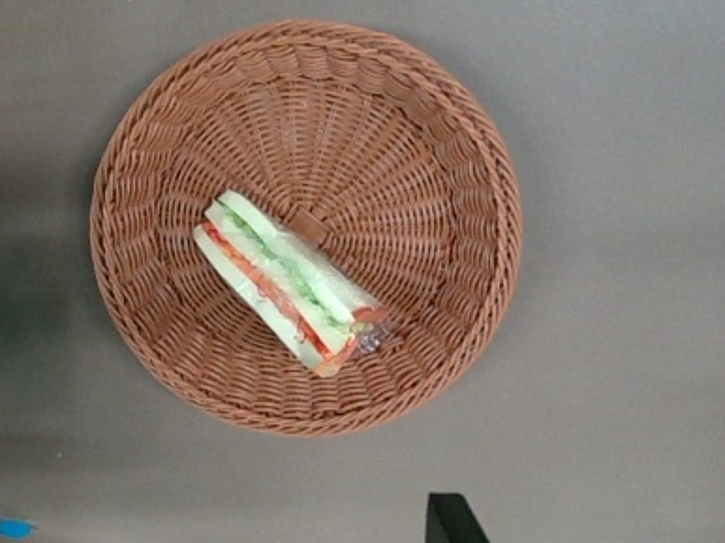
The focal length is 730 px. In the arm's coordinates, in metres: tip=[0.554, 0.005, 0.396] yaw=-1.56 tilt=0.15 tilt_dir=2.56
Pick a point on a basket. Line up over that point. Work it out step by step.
Basket: pixel (327, 121)
Spot straight below the gripper: (294, 193)
Error right in the image ≈ 0.024 m
Error up in the image ≈ 0.052 m
Image right, in the arm's axes = (cos(yaw), sin(yaw)) = (cos(-1.56), sin(-1.56)) = (0.011, -1.000)
Image up, in the arm's axes = (-sin(yaw), cos(yaw)) = (1.000, 0.011)
Move = error right · image right + error up · image up = 0.024 · (0.011, -1.000) + 0.052 · (1.000, 0.011) = (0.052, -0.023) m
New position = tip + move = (0.554, 0.005) + (0.052, -0.023) = (0.606, -0.018) m
Distance to move = √(0.052² + (-0.023)²) = 0.057 m
Lined up already (within 0.02 m)? 0.057 ≥ 0.02, so no
